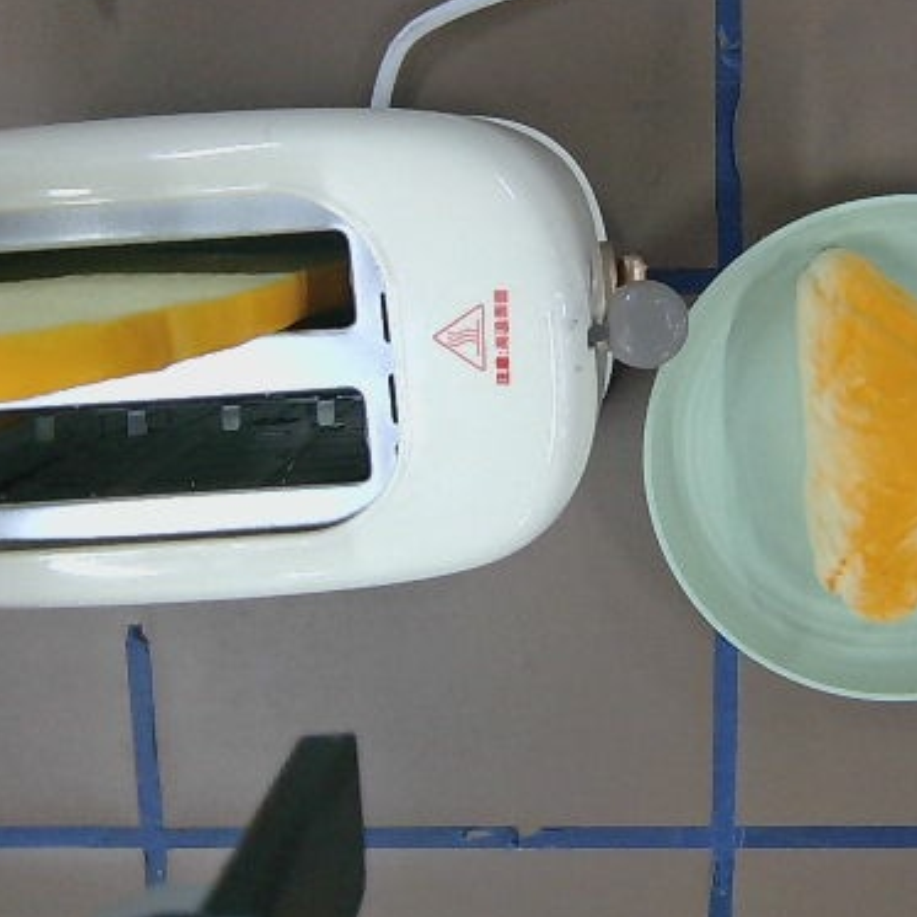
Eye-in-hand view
(1) I want to point straight at the small grey knob. In my camera view, up or down?
Solution: Up.
(2) I want to point straight at the toaster seen at (394,438). In my camera view, up or down?
Solution: Up.
(3) Robot self-check: advance 30 cm in gripper direction; still short of the small grey knob?
Solution: Nope.
(4) The gripper needs to line up with the toaster seen at (394,438); what side-to-side move does that take?
Solution: 7.0 cm to the left.
(5) teleop check: sideways distance from claw to the small grey knob?
Solution: 0.4 cm to the left.
(6) Measured only along the gripper's pointing direction, how far away from the fingertips is the toaster seen at (394,438)?
Solution: ~14.1 cm.
